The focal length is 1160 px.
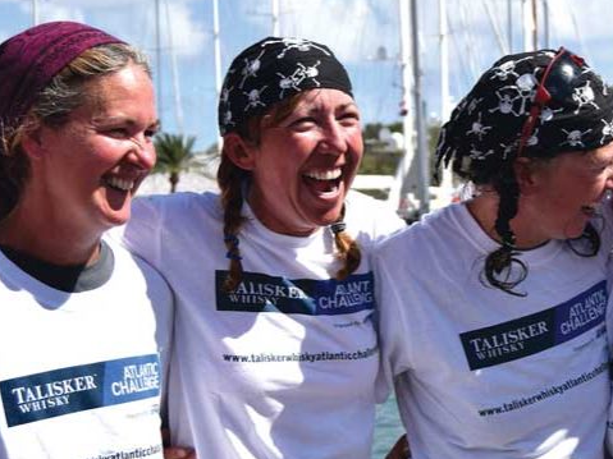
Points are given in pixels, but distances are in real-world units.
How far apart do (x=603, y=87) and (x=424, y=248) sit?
717mm

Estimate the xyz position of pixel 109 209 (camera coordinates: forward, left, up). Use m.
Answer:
(2.78, 0.46, 0.05)

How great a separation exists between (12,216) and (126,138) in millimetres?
322

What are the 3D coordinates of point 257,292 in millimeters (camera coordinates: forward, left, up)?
(3287, 136, -177)

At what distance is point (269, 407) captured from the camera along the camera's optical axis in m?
3.17

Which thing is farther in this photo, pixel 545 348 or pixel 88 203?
pixel 545 348

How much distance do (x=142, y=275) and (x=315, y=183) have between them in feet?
1.88

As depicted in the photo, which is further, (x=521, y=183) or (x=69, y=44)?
(x=521, y=183)

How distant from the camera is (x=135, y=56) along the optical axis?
2.92 metres

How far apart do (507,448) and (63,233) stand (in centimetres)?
137

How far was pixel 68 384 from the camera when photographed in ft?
8.59

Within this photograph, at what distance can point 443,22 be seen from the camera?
1888 inches

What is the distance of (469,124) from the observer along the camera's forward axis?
3.48 metres

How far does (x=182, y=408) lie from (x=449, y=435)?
767mm

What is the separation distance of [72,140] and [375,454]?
11.9 meters

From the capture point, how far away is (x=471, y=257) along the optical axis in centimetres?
342

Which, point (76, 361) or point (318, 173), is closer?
point (76, 361)

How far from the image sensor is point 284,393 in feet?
10.4

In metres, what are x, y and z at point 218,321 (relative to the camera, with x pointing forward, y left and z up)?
(3.23, 0.24, -0.26)

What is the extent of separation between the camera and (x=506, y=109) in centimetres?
338

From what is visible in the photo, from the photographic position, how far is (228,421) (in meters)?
3.17
